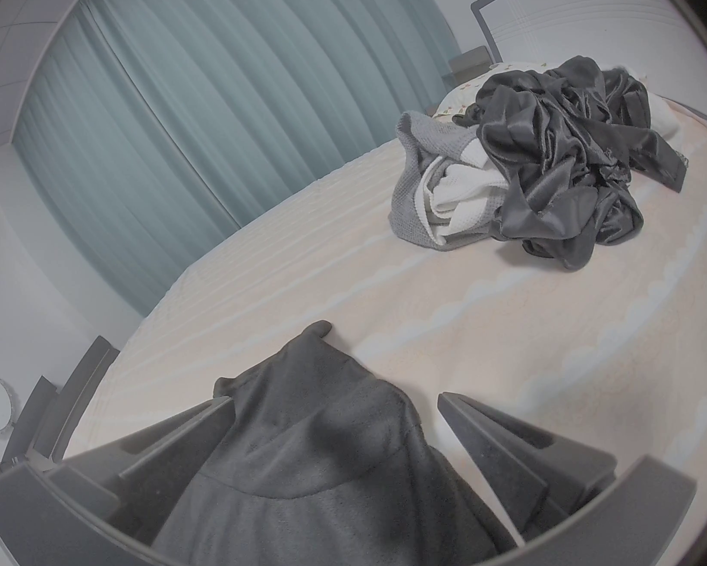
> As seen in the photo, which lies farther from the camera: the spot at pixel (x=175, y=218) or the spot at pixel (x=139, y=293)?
The spot at pixel (x=139, y=293).
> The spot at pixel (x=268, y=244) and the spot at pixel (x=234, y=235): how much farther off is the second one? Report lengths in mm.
467 mm.
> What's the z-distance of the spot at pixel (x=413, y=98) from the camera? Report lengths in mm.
1042 mm.
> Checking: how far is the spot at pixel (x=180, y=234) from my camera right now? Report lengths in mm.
1310 mm.
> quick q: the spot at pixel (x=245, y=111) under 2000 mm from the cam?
Yep.
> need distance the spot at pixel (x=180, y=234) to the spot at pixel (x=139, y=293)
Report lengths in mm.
947 mm.
